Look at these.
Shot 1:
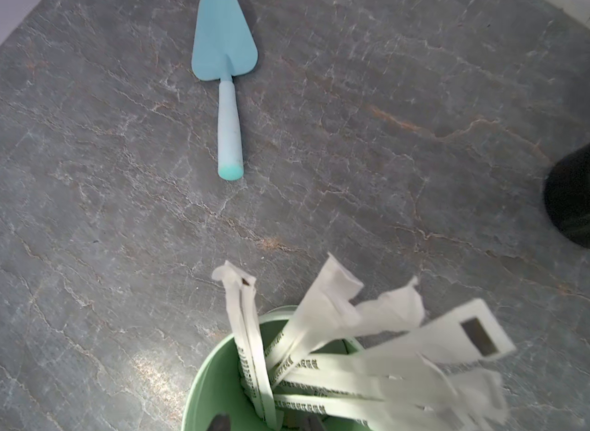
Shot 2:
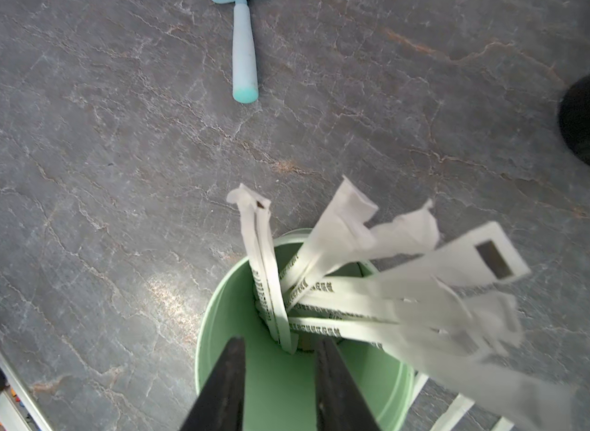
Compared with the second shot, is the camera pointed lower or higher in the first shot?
higher
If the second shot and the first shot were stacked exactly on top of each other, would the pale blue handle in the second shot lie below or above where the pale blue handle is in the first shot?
above
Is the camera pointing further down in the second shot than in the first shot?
yes
